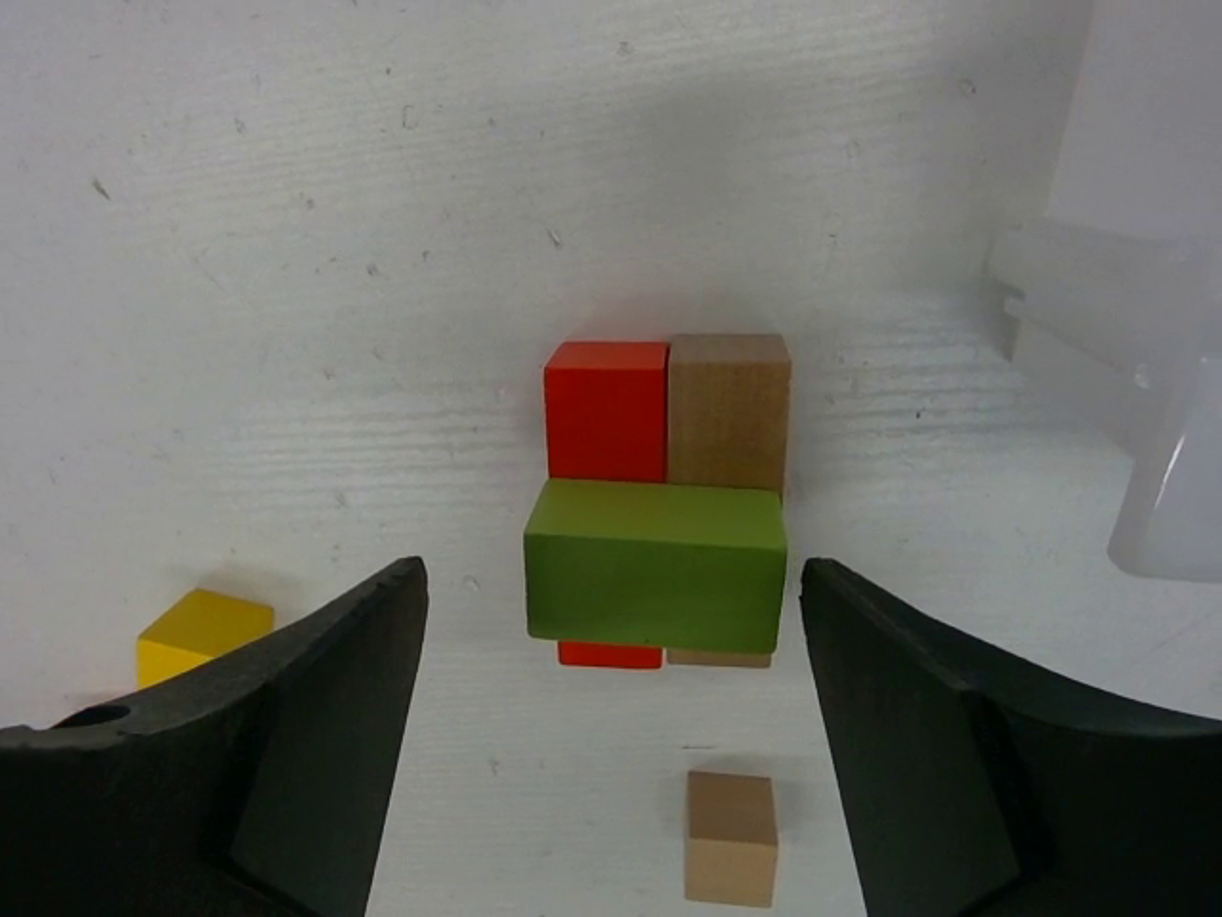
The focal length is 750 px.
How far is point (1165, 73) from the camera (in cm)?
14.3
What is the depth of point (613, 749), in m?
0.224
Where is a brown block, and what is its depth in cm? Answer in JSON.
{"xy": [732, 812], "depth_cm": 21.0}
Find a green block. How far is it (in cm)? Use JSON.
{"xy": [642, 564], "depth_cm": 14.5}
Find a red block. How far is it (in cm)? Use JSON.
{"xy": [604, 386], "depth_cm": 15.5}
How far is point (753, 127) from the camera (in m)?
0.154
